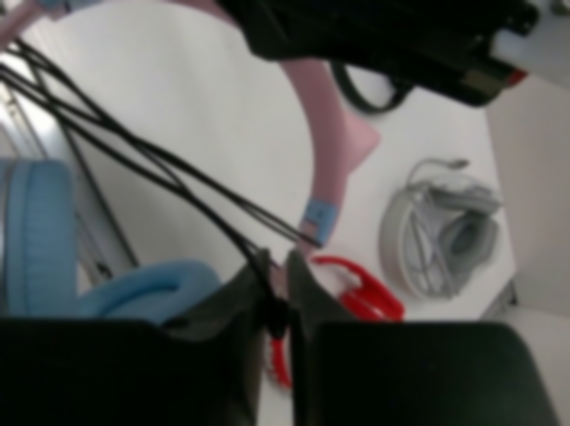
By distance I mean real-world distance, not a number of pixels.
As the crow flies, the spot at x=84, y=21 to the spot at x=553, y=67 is 36.3 cm.
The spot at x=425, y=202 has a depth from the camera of 52.1 cm.
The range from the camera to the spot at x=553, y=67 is 7.5 cm.
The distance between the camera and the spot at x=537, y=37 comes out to 7.4 cm.
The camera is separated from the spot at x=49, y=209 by 14.0 cm.
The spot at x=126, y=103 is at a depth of 33.8 cm.
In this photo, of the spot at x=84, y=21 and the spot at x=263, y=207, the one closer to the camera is the spot at x=84, y=21.
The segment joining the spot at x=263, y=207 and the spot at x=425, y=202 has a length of 24.9 cm.
